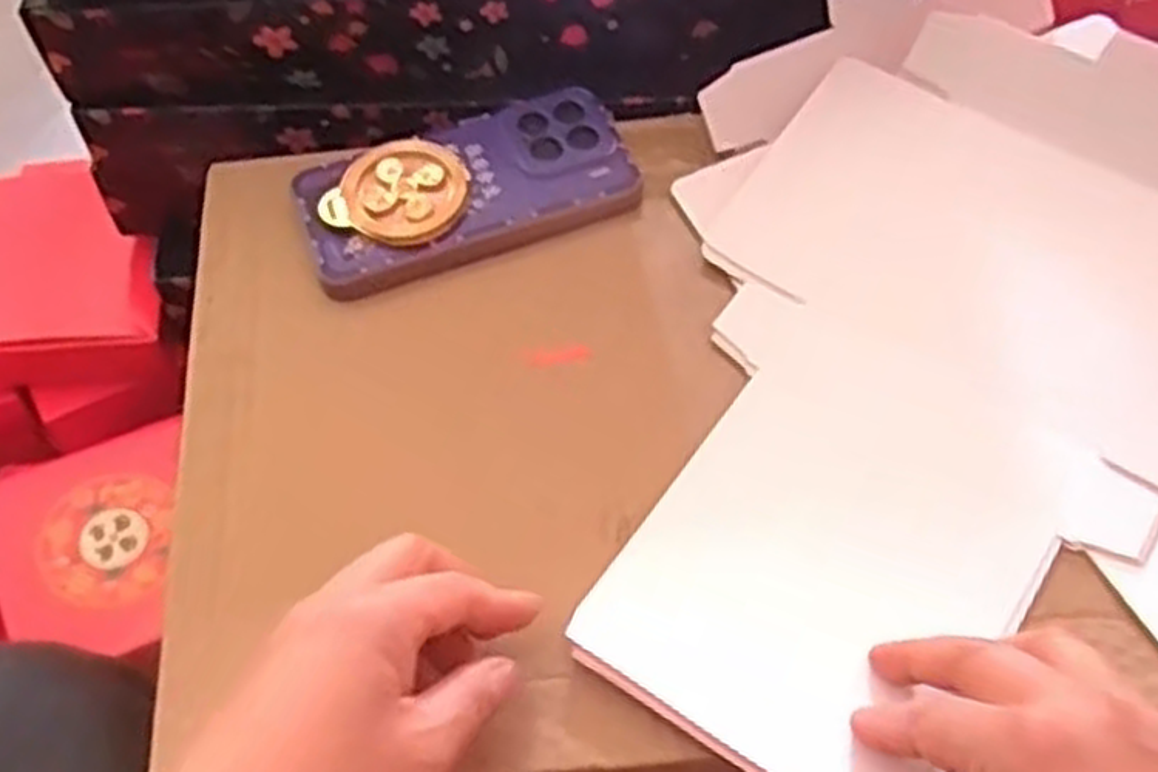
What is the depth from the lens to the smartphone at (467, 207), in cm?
50.6
